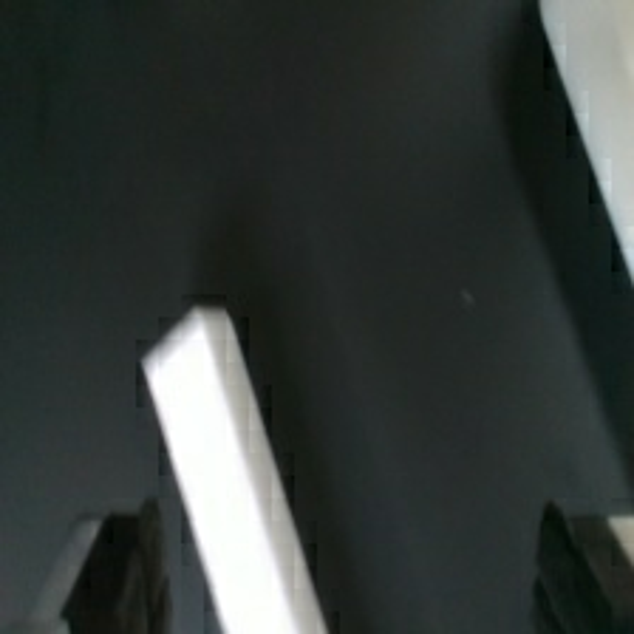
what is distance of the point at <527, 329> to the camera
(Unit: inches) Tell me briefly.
Looking through the camera, the point at <527, 329> is about 6.3 in away.
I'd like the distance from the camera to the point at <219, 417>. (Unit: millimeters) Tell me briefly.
From where the picture was taken, the point at <219, 417> is about 137 mm away.
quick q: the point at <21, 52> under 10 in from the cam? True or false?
True.
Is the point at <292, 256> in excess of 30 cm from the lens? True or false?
False.
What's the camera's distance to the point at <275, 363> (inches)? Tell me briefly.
Relative to the camera, the point at <275, 363> sits at a depth of 6.6 in.
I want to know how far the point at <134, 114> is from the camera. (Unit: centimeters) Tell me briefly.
From the lens, the point at <134, 114> is about 17.2 cm away.
